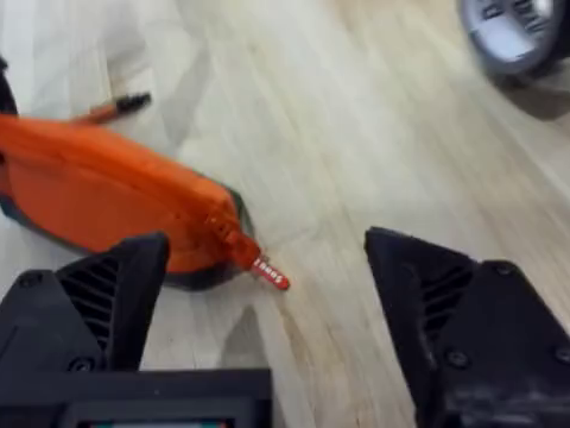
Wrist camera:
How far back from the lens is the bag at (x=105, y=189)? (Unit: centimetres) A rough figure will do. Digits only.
25

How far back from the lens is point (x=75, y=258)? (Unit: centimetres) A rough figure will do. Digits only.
34

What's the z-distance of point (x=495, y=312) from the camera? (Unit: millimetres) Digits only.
123

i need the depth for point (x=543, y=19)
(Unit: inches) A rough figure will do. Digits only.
12

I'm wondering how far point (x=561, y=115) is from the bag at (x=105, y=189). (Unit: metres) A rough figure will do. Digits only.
0.29

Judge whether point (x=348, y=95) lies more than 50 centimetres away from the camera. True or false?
false

